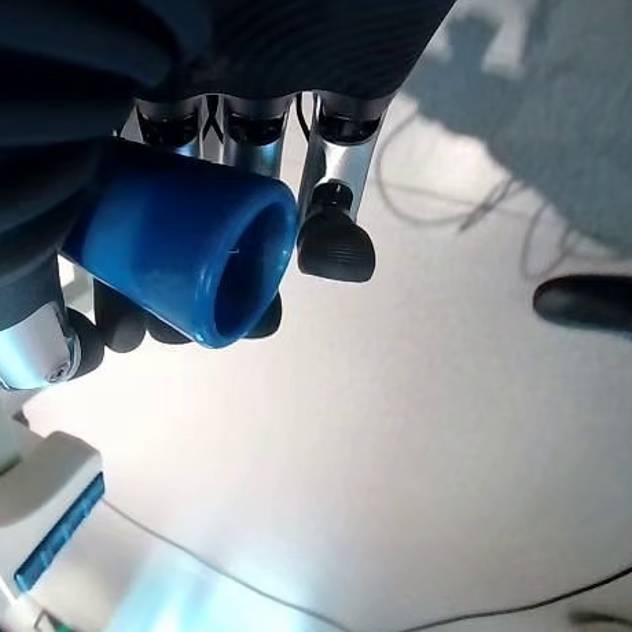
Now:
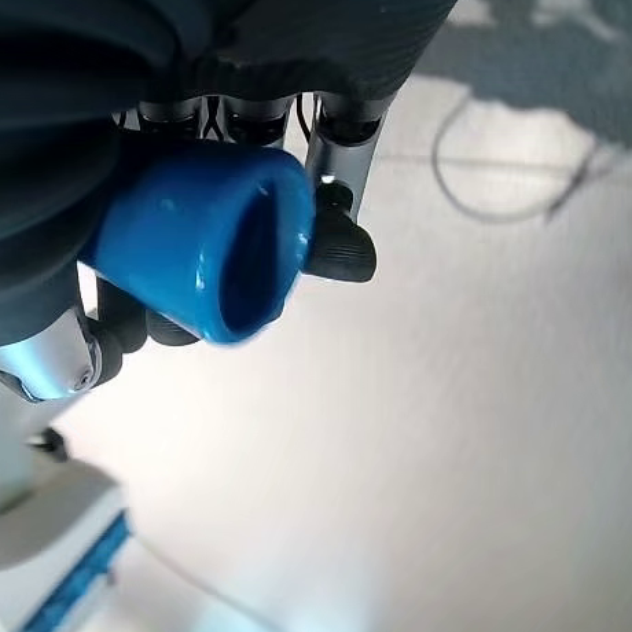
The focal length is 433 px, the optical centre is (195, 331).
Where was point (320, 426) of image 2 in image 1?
[267, 400]
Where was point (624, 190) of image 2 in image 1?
[528, 223]
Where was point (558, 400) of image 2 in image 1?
[462, 389]
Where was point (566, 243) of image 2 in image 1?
[478, 262]
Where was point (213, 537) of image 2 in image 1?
[166, 493]
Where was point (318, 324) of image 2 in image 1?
hidden
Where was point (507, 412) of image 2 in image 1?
[421, 396]
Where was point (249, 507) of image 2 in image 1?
[200, 467]
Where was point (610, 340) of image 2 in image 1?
[506, 343]
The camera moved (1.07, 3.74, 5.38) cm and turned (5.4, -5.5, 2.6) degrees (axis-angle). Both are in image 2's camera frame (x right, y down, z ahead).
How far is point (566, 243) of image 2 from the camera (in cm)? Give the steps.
Match in image 1: (478, 262)
Lens distortion: small
Corrected for the turn = (478, 262) rotated by (-5.4, 5.5, -2.6) degrees = (535, 286)
Disparity in y = 286 - 243 = 43 px
Pixels from centre = 286 - 331 = -45 px
Depth = (focal length * move down - pixels from centre * move ahead) / disparity = (433 * 3.74 - (-45) * 5.38) / 43 = (1619.42 - (-242.1)) / 43 = 1861.52 / 43 = 43.3 cm
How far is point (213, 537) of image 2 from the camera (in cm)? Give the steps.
Match in image 1: (166, 493)
Lens distortion: small
Corrected for the turn = (166, 493) rotated by (-5.4, 5.5, -2.6) degrees = (216, 541)
Disparity in y = 541 - 537 = 4 px, too small to triangulate
Estimated depth: about 104.6 cm
